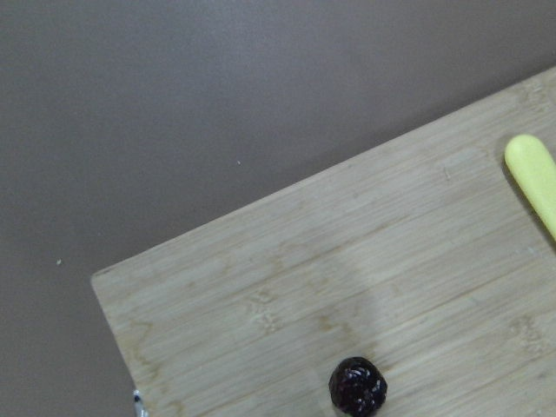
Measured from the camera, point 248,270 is 0.206 meters away.
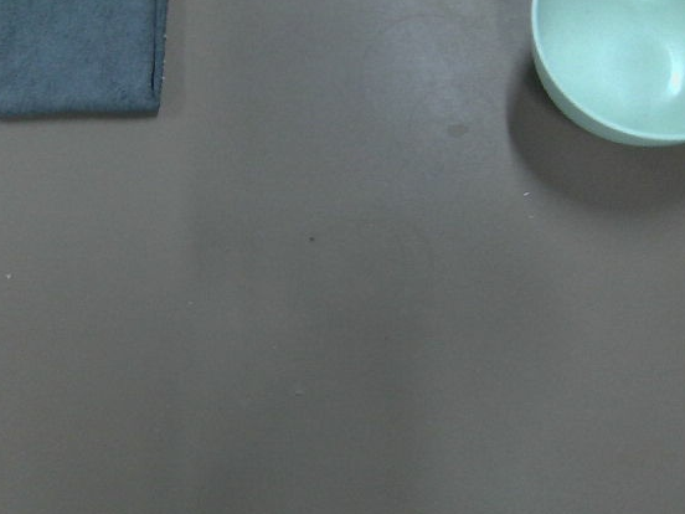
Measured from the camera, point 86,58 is 0.386 meters away.
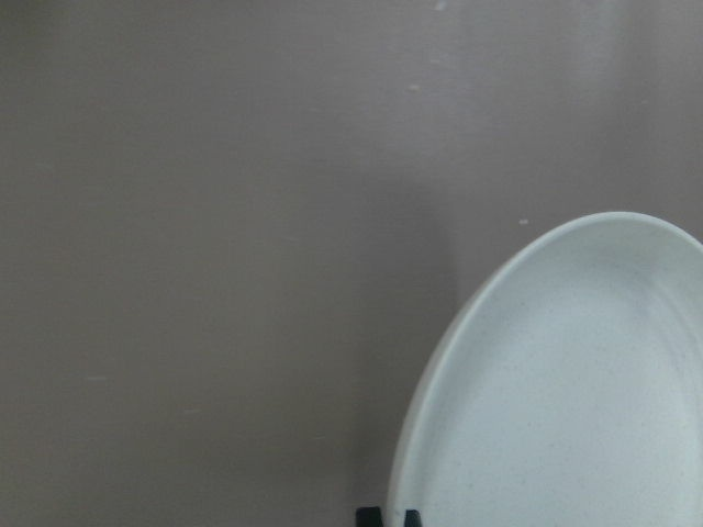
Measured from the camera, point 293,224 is 0.270 meters away.
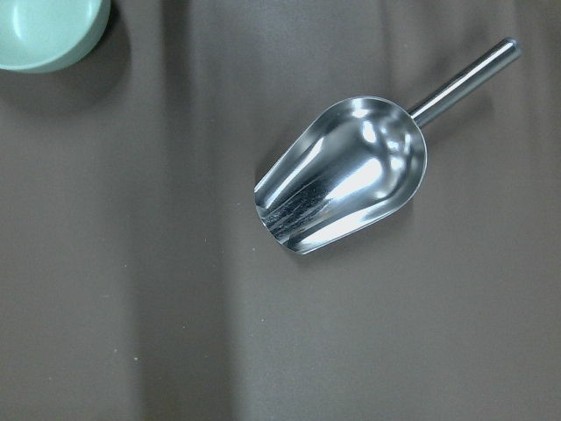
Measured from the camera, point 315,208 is 0.342 meters away.
